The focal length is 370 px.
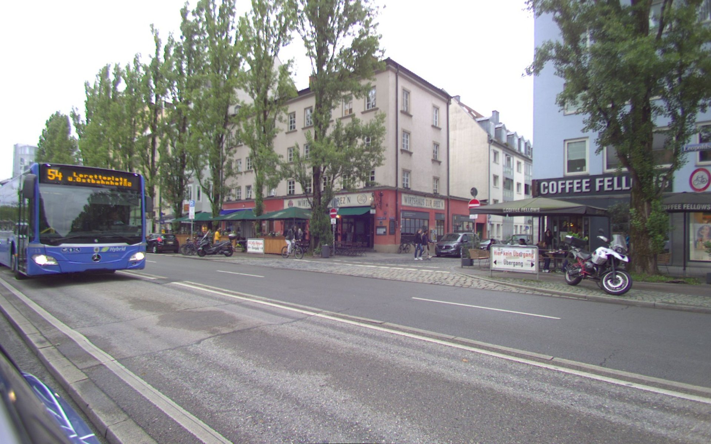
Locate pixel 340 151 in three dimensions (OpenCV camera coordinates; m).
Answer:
(-0.53, -3.81, 20.93)

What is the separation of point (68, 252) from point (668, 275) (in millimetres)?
17674

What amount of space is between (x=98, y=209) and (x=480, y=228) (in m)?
36.4

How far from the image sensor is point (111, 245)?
1001 cm

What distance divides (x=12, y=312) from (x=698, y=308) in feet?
41.8

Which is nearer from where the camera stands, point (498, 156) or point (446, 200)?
point (446, 200)

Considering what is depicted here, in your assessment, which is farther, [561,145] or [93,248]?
[561,145]

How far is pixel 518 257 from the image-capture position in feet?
37.5

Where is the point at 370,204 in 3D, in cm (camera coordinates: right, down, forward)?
(158, -124, 2786)

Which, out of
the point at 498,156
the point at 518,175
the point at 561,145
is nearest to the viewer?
the point at 561,145

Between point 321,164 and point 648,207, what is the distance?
13804mm

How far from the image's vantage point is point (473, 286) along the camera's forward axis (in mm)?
10720

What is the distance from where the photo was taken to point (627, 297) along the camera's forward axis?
8389mm

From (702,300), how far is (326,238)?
17.5 metres

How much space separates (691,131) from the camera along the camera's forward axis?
11.3m

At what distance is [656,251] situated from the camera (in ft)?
39.3

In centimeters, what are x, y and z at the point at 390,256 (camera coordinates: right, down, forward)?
(277, 238, 2537)

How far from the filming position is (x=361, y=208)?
28067 millimetres

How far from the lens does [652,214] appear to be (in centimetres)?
1210

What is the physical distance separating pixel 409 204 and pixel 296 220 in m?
8.85

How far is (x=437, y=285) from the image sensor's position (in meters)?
11.0

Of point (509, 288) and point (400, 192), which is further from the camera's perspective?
point (400, 192)

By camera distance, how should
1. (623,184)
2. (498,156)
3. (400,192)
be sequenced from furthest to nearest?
(498,156) → (400,192) → (623,184)
